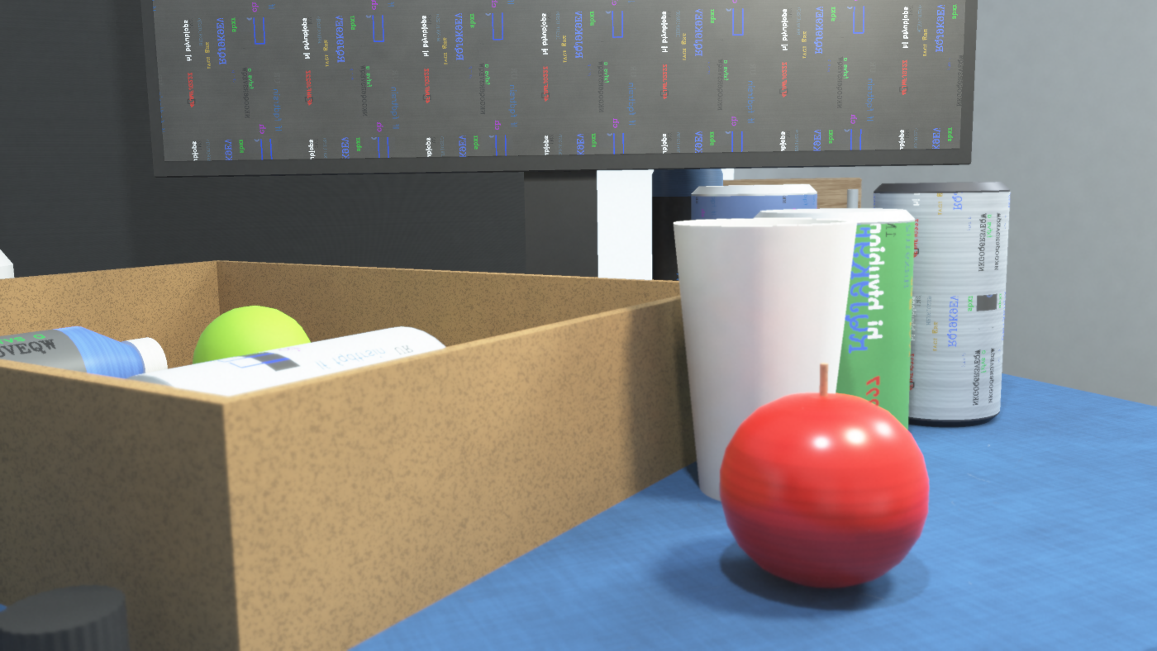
- How much farther from the viewer is the monitor at [555, 92] than the can at [955, 297]?
- Looks like 24.0 cm.
- How far is the cup at [758, 318] from me, looking through this camera?
- About 36.0 cm from the camera.
- What's the distance from my viewpoint to the point at [434, 153]?
- 72.8 cm or so.
